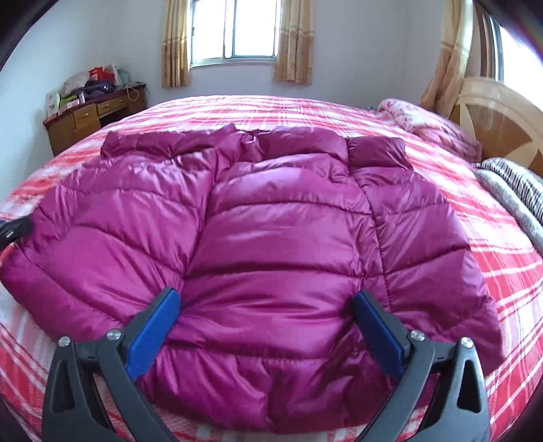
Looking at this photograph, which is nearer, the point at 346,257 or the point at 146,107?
the point at 346,257

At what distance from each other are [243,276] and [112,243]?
0.089 meters

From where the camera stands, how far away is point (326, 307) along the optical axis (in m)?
0.101

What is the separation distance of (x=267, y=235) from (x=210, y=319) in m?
0.058

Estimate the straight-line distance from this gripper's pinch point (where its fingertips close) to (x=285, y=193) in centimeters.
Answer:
6.7

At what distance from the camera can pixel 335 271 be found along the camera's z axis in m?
0.113

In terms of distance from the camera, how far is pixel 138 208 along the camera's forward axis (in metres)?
0.127

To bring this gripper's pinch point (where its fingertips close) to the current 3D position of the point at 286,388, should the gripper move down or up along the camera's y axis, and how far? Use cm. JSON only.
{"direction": "down", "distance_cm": 3.8}

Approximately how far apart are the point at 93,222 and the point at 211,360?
123mm

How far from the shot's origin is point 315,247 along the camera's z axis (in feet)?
0.388

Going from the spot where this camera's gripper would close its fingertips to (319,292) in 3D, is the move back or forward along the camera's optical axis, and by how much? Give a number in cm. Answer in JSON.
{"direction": "back", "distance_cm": 2.6}

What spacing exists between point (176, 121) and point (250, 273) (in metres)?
0.583

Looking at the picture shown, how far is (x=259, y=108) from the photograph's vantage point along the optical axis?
0.663 metres

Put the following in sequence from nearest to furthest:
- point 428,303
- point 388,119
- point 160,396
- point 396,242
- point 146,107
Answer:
point 160,396 → point 428,303 → point 396,242 → point 388,119 → point 146,107

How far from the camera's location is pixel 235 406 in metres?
0.070

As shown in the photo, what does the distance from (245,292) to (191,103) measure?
3.390 ft

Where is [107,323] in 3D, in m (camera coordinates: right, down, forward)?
(-0.088, 0.051, 0.082)

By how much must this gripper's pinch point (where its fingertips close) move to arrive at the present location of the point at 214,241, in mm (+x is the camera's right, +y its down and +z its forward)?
(-34, -31, 0)

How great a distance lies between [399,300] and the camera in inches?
4.08

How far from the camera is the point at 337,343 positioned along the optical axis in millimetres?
92

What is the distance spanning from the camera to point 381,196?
0.155m

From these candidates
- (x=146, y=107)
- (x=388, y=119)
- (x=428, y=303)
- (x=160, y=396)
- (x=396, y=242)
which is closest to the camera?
(x=160, y=396)

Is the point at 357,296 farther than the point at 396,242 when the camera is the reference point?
No

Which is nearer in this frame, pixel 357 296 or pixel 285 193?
pixel 357 296

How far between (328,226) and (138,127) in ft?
2.130

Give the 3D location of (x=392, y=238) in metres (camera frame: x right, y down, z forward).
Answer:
(0.091, 0.004, 0.128)

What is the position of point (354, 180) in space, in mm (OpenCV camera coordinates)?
(82, -47, 174)
